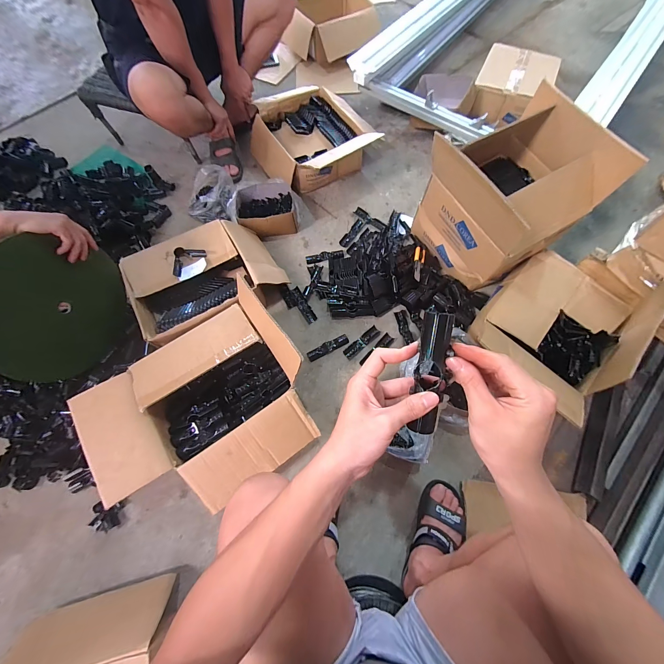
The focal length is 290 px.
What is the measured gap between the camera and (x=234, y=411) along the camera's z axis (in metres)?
0.750

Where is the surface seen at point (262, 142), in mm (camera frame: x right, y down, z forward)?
(-260, -719, 1077)

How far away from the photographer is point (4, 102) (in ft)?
4.323

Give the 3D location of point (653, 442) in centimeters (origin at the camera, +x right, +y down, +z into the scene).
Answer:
(80.7, 27.5, 71.4)

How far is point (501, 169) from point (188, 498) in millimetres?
1258

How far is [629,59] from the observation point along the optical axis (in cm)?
100.8

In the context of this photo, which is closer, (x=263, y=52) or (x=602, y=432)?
(x=602, y=432)

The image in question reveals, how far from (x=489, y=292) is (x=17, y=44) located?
261.2 cm

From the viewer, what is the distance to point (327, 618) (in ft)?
1.255

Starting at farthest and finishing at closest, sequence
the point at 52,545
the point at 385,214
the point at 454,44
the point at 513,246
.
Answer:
the point at 454,44 > the point at 385,214 > the point at 52,545 > the point at 513,246

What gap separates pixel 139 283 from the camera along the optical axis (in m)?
0.800

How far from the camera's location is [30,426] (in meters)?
0.720

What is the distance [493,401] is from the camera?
273mm

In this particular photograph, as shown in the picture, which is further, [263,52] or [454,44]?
[454,44]

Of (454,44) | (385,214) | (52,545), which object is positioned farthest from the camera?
(454,44)

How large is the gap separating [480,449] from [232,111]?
4.614 ft

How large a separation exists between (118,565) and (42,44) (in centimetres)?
243.3

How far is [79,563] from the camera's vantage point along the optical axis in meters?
0.684

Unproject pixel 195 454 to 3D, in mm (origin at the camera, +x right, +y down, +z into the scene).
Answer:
(-310, 278, 656)

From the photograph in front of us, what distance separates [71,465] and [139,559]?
289 millimetres

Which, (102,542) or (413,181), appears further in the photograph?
(413,181)

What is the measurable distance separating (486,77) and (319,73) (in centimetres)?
72.9

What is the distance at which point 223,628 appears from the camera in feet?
0.851
